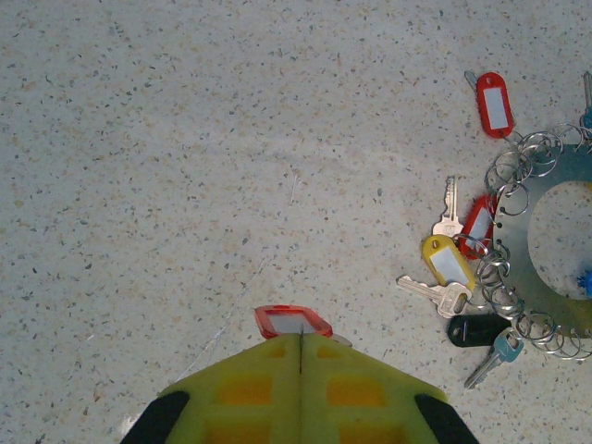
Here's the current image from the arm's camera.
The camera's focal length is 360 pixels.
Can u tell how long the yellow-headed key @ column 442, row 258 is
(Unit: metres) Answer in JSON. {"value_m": 0.039}
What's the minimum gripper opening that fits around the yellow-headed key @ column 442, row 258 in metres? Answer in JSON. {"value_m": 0.022}
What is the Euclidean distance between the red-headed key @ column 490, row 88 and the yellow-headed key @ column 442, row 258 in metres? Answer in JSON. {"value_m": 0.130}
